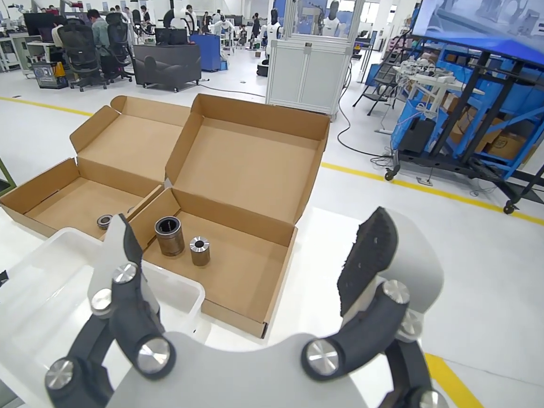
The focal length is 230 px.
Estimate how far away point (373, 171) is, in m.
1.619
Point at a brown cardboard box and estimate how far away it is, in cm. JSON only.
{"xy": [123, 146], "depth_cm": 62.6}
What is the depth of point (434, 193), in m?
1.465
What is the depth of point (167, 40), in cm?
254.4
